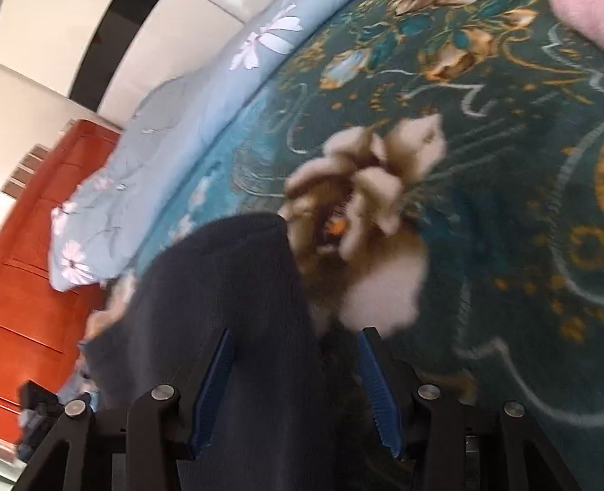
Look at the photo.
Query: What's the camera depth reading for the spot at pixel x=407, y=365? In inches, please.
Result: Roughly 3.5 inches.
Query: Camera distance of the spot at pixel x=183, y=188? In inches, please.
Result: Roughly 24.6 inches.
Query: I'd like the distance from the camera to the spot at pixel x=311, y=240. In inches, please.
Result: Roughly 7.7 inches.
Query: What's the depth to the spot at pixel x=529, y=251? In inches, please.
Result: Roughly 3.6 inches.
